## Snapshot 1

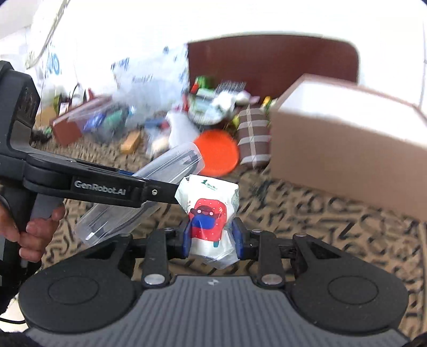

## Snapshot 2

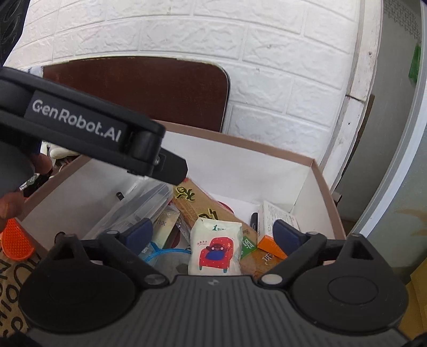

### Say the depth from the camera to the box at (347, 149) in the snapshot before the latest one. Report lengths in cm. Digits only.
20.4

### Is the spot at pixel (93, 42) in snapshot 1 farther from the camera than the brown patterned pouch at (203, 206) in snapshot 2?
yep

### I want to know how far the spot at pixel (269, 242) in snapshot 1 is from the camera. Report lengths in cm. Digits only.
8.5

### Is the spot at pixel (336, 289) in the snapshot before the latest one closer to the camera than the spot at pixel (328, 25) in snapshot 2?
yep

